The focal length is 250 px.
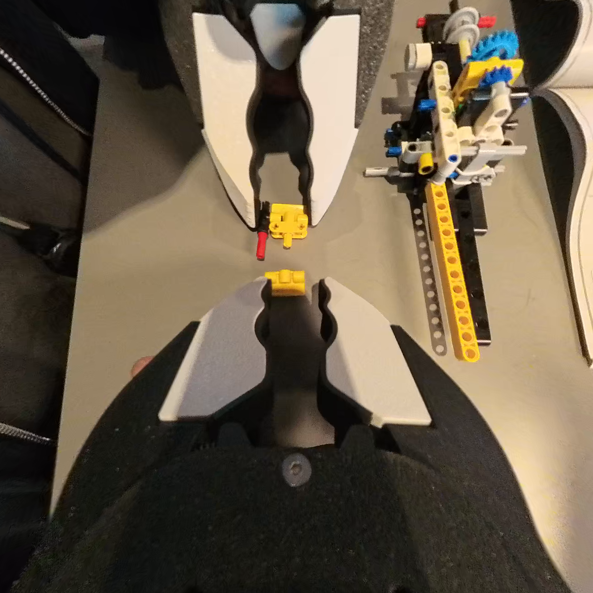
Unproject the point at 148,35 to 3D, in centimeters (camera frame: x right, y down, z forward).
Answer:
(-12.9, -22.7, 21.7)

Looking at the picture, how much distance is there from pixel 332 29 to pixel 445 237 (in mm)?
109

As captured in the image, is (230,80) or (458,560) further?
(230,80)

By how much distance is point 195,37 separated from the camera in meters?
0.11

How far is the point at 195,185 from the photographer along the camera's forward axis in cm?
17.8

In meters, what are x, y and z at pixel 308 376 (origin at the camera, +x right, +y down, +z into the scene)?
(0.007, 0.046, 0.143)

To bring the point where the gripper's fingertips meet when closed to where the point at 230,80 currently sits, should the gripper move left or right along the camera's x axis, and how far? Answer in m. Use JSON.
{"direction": "left", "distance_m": 0.030}

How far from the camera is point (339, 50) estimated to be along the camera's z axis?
112mm

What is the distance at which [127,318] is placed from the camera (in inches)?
6.16

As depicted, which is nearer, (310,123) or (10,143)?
(310,123)

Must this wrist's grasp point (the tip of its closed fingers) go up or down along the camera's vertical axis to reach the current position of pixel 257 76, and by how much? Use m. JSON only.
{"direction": "up", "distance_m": 0.093}

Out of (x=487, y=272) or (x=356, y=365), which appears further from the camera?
(x=487, y=272)

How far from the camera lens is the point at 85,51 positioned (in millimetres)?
221

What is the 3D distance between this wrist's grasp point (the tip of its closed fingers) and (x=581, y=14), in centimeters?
23.5

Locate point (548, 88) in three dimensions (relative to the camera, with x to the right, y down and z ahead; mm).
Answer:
(173, -143, 171)

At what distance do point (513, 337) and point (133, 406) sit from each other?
0.18 m

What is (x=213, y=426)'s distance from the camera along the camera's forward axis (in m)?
0.06

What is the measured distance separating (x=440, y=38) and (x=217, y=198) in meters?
0.17

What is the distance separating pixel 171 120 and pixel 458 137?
20.0 centimetres

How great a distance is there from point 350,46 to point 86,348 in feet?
0.70

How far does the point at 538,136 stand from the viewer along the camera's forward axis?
17.3cm

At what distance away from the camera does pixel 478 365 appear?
0.458 ft

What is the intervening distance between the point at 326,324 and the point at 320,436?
73mm

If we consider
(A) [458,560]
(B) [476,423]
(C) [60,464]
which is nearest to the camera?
(A) [458,560]

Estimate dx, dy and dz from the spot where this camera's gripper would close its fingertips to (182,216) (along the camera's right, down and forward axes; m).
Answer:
(-0.078, -0.047, 0.028)

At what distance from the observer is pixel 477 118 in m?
0.13

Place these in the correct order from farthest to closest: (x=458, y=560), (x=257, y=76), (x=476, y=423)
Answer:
1. (x=257, y=76)
2. (x=476, y=423)
3. (x=458, y=560)
